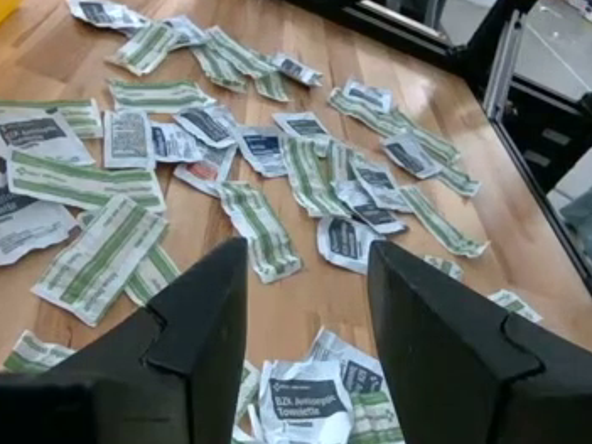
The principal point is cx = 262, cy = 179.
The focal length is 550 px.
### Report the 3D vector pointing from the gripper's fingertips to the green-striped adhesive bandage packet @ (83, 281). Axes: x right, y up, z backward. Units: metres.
-0.098, -0.032, -0.159

